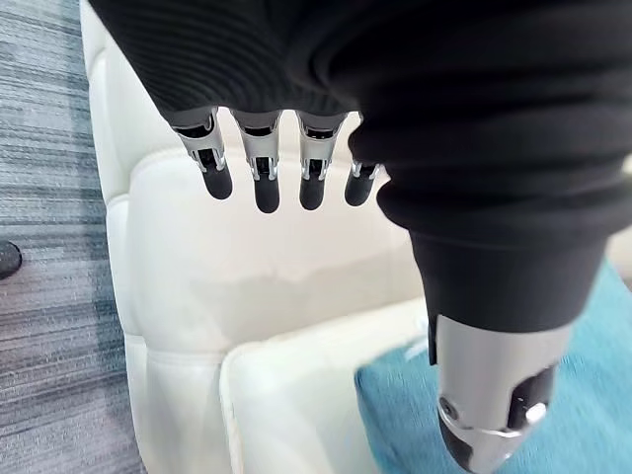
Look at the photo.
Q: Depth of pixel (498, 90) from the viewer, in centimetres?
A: It's about 4.2 centimetres away.
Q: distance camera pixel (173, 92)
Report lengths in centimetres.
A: I'd say 7.6 centimetres.
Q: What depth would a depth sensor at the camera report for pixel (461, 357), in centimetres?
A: Around 6.3 centimetres.
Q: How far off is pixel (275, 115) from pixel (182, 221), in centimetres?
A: Approximately 17.6 centimetres.
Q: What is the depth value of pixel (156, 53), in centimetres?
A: It's roughly 6.2 centimetres from the lens.
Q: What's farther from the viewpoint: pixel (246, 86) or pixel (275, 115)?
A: Looks like pixel (275, 115).
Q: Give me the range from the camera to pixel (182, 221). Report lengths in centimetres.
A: Estimated at 24.8 centimetres.
